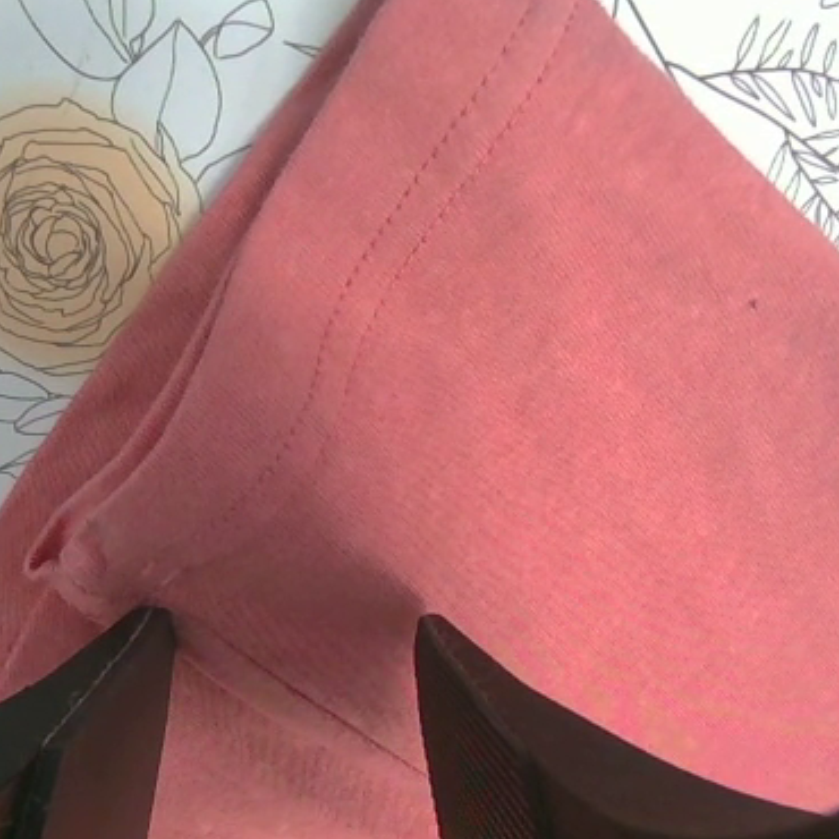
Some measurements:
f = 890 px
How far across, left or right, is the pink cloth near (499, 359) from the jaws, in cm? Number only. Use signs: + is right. 3.3
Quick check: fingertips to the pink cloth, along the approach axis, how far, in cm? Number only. 2.6
